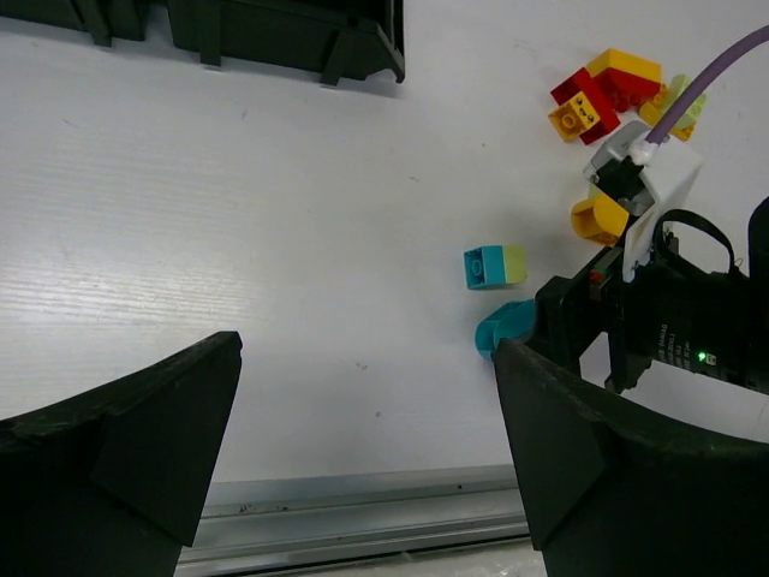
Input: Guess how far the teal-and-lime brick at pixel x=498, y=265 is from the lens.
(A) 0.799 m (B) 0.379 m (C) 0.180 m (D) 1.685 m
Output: (B)
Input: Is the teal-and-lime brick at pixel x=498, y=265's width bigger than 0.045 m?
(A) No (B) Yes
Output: (A)
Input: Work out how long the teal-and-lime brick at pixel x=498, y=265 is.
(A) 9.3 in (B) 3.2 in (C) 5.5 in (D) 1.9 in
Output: (D)
